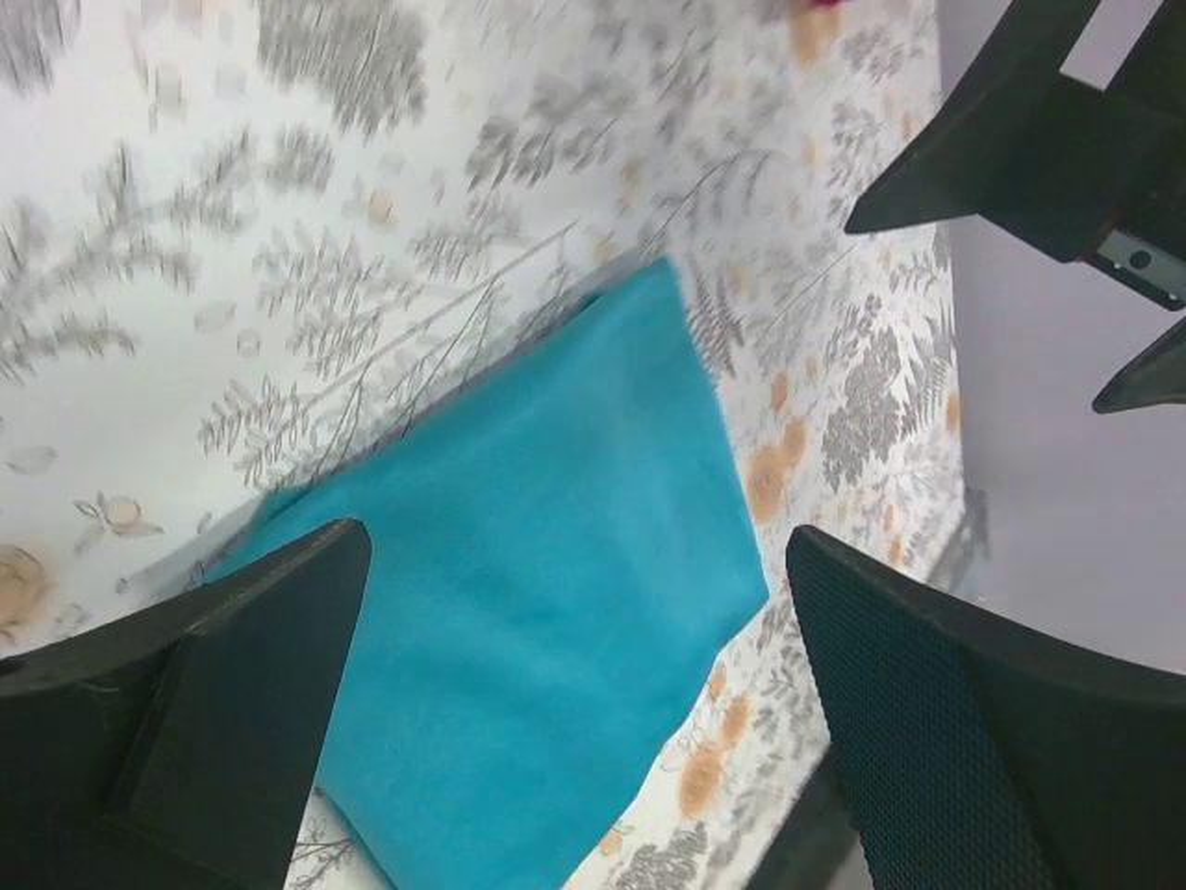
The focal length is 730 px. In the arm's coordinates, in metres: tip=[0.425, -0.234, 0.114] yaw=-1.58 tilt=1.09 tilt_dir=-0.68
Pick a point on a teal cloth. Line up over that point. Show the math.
Teal cloth: pixel (566, 570)
Going straight down, the gripper lands at: (326, 489)
Offset right in the picture: about 0.088 m
Offset up in the picture: about -0.039 m
Picture right, in the arm's axes = (cos(yaw), sin(yaw)) = (cos(-1.58), sin(-1.58)) = (-0.009, -1.000)
Picture up, in the arm's axes = (-sin(yaw), cos(yaw)) = (1.000, -0.009)
Move = offset right * picture right + offset up * picture up = 0.088 * (-0.009, -1.000) + (-0.039) * (1.000, -0.009) = (-0.040, -0.088) m
Target = tip + move = (0.425, -0.234) + (-0.040, -0.088) = (0.385, -0.322) m
Length of the move = sqrt((-0.040)^2 + (-0.088)^2) = 0.097 m
Lined up already (within 0.02 m)? 0.097 >= 0.02, so no
